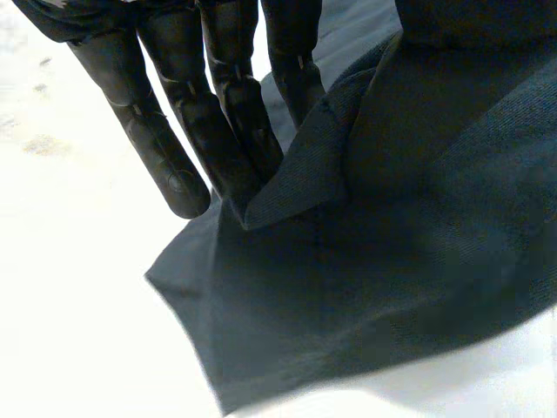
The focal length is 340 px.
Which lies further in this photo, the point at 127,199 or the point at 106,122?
the point at 106,122

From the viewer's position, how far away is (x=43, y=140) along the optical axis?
0.477 metres

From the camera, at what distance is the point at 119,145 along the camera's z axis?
551 millimetres

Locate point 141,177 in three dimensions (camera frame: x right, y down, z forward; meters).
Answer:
(-0.179, -0.045, 0.442)

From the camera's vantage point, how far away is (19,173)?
45.5 cm

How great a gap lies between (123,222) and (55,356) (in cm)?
14.7

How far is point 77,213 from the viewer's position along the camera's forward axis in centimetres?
50.0

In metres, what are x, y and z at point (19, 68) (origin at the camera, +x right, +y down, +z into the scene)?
(-0.356, -0.197, 0.465)

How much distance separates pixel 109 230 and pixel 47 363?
15.5 centimetres

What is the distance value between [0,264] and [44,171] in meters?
0.133

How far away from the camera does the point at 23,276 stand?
1.469 feet

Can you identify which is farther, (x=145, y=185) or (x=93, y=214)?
(x=93, y=214)

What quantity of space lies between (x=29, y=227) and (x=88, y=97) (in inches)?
8.38

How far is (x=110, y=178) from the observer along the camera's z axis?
0.535 metres

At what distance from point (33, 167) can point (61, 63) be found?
16.4cm

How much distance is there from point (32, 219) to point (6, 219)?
0.028 metres

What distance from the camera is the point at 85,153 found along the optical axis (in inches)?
20.27

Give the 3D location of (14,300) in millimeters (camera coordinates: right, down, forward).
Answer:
(-343, 115, 438)

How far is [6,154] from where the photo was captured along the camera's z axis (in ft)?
1.465

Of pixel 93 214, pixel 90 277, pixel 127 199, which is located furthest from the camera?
pixel 93 214

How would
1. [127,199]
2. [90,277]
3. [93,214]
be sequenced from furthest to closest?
[93,214] > [127,199] > [90,277]

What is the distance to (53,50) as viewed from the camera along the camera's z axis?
495 mm

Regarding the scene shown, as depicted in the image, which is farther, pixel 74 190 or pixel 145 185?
pixel 74 190
